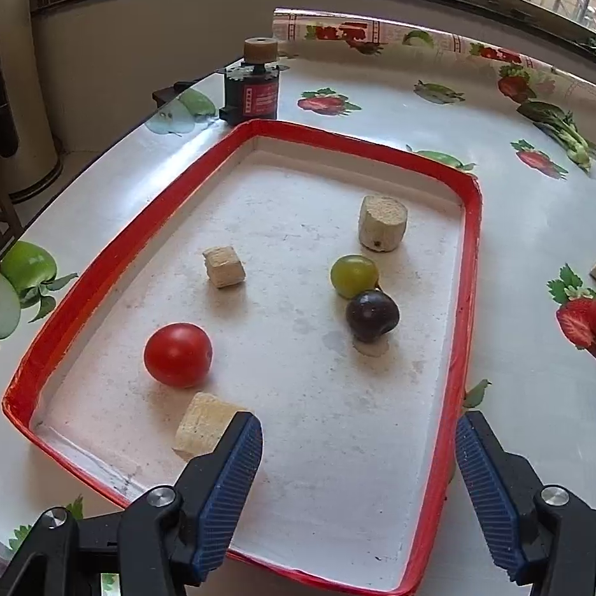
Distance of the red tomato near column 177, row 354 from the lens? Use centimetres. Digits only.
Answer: 16.5
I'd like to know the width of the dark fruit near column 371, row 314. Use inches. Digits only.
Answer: 1.1
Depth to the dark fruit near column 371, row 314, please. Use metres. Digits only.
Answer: 0.202
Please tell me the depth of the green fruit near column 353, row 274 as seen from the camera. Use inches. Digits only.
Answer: 8.6
